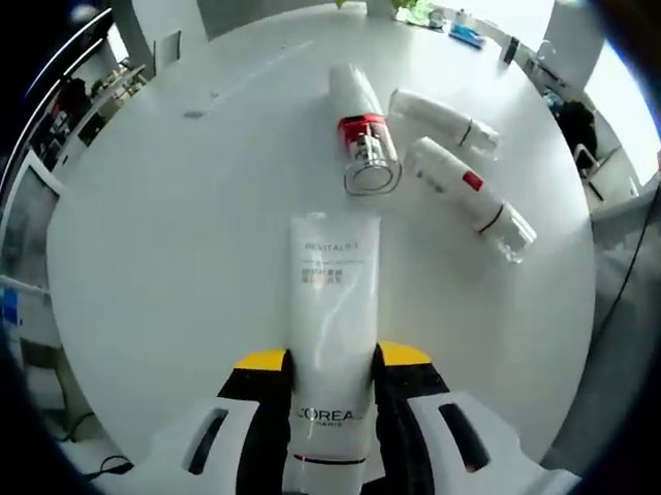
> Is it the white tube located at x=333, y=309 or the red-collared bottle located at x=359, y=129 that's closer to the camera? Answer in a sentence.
Checking the white tube located at x=333, y=309 against the red-collared bottle located at x=359, y=129, the one with less depth is the white tube.
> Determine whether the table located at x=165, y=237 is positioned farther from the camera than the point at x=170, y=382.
Yes
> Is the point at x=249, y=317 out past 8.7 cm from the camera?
Yes
